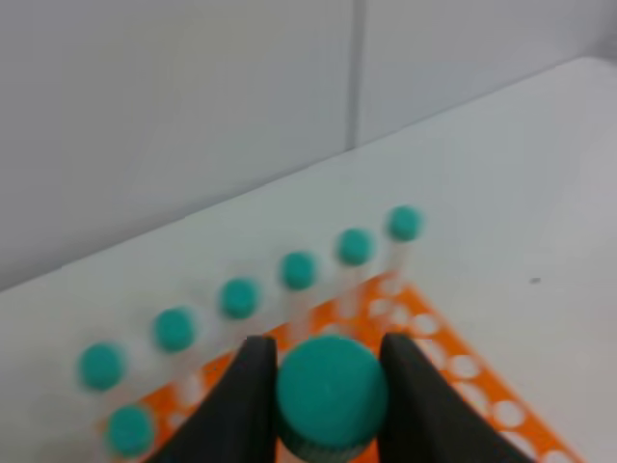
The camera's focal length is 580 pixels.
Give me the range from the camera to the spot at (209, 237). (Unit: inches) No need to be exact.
19 in
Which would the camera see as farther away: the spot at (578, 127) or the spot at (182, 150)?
the spot at (578, 127)
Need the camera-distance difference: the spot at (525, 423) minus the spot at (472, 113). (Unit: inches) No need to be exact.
-10 in
